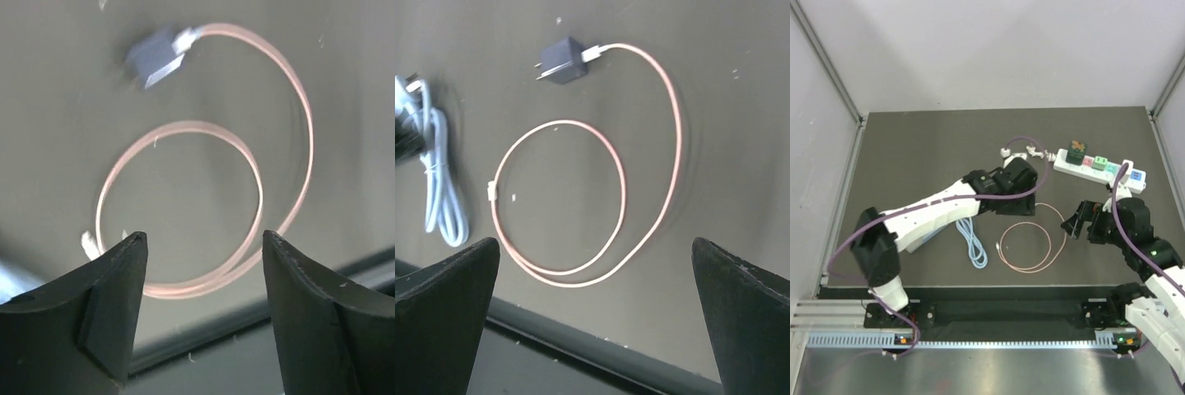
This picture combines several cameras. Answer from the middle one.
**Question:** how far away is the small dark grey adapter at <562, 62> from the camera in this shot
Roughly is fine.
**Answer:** Around 29cm.

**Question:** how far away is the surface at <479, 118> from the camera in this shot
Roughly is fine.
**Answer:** Around 38cm.

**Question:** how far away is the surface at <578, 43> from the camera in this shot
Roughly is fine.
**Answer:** Around 31cm.

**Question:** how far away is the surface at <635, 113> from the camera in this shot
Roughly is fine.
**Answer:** Around 28cm.

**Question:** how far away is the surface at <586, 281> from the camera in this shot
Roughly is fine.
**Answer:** Around 31cm.

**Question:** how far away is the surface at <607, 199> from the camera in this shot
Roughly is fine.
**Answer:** Around 30cm.

